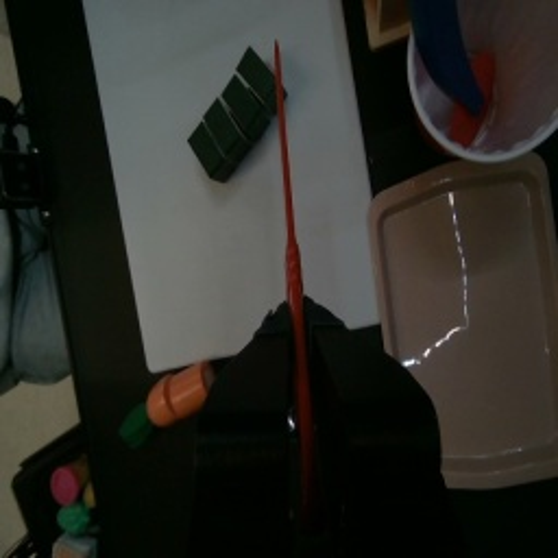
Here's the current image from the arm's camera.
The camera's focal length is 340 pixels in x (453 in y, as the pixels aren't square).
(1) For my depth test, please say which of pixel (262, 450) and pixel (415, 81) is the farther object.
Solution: Pixel (415, 81)
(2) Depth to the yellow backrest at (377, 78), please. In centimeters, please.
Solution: Not in view
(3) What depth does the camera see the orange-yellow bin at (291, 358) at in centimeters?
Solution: No orange-yellow bin visible
